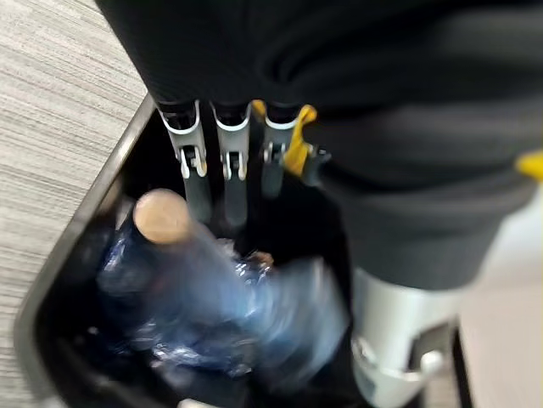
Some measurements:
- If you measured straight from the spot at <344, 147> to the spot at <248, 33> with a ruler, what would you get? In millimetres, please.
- approximately 33 millimetres
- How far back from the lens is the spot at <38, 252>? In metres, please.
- approximately 0.396 metres
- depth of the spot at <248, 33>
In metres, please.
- approximately 0.055 metres
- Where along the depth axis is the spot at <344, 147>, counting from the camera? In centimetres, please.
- approximately 6.7 centimetres
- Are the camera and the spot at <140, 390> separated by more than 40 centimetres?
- no
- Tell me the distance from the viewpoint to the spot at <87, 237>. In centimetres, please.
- approximately 17.2 centimetres
